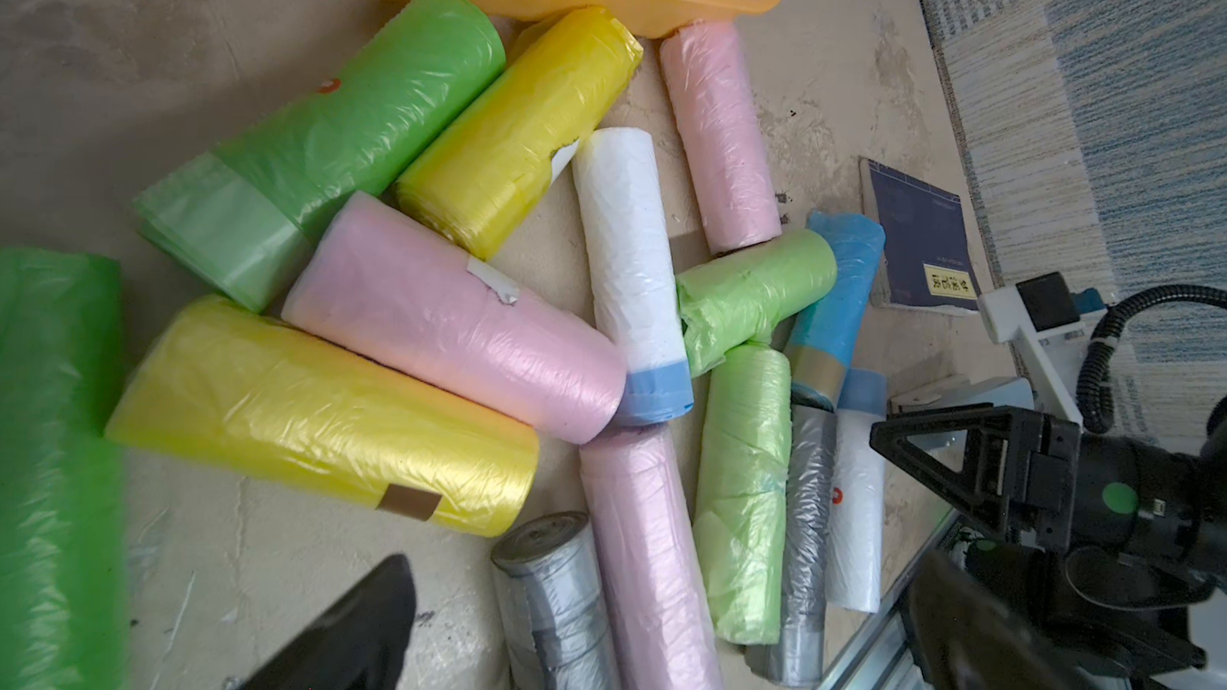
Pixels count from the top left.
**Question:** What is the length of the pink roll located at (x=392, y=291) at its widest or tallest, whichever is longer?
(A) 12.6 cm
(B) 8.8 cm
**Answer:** (A) 12.6 cm

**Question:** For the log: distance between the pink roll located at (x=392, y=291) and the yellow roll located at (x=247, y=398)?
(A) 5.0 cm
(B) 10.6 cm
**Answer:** (A) 5.0 cm

